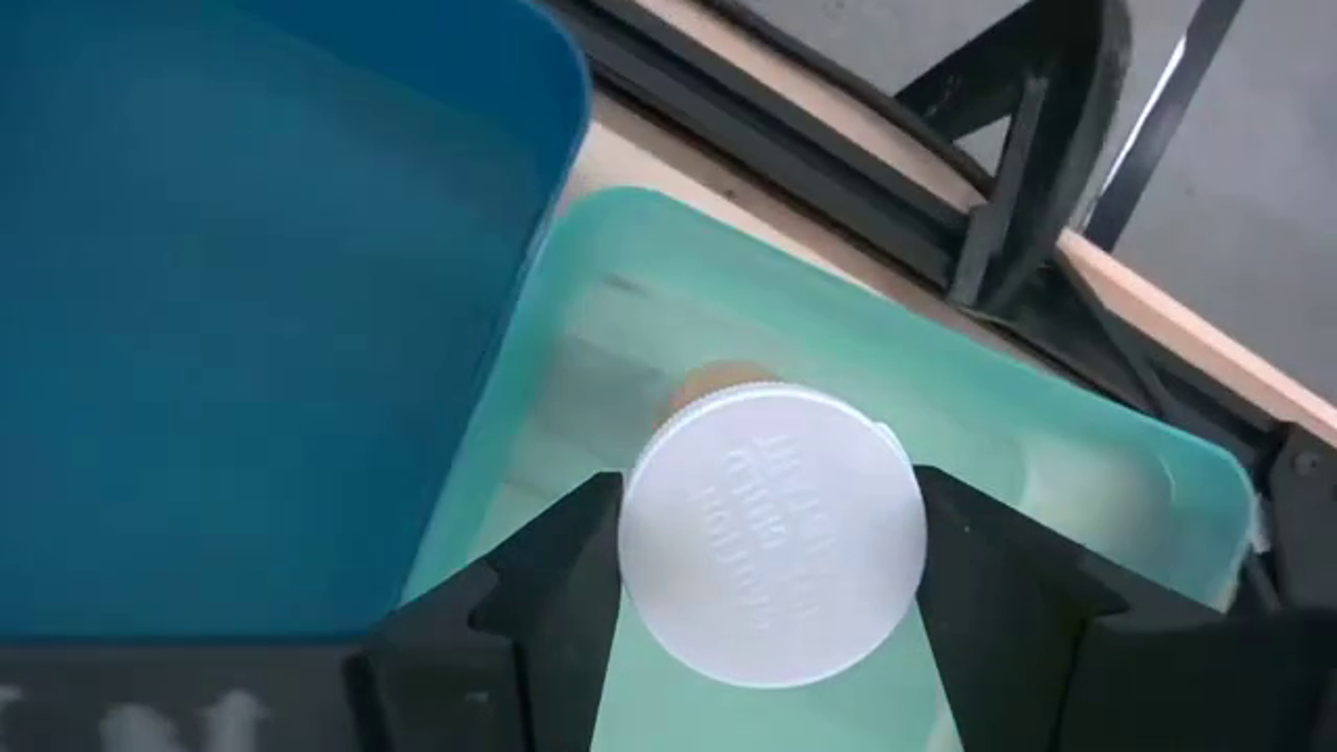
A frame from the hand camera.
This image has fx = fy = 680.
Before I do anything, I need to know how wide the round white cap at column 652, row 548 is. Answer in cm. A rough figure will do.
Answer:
roughly 4 cm
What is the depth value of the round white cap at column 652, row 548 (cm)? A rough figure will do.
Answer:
roughly 10 cm
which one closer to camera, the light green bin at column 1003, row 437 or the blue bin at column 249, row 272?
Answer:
the blue bin
